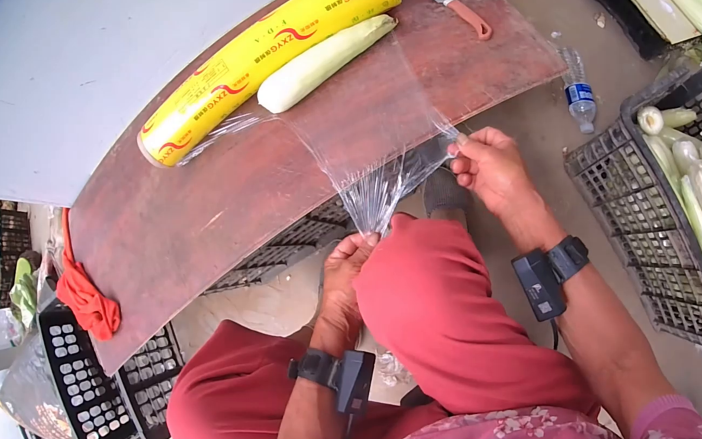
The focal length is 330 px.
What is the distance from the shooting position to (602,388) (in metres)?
0.228

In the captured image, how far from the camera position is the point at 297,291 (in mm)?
732

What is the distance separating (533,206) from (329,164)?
0.814 feet

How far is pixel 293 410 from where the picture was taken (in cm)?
30.9

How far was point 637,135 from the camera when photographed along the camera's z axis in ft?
1.080

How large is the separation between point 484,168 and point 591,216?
43.6 centimetres

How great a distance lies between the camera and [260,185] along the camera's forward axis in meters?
0.447

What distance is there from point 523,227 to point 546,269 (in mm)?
57

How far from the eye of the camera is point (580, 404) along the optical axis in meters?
0.251

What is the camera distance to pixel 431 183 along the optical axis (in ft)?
2.109

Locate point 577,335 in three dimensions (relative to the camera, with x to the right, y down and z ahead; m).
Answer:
(0.226, 0.114, 0.264)

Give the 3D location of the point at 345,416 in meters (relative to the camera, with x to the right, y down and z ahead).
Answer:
(-0.015, 0.209, 0.316)

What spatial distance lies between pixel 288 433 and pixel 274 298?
469 mm

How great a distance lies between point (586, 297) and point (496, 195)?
0.146 meters

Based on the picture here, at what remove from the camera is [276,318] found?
0.743 meters

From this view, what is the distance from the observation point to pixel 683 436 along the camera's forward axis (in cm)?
10.4

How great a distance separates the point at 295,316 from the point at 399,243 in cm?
55.4

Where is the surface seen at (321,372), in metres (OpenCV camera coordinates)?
(-0.038, 0.165, 0.340)
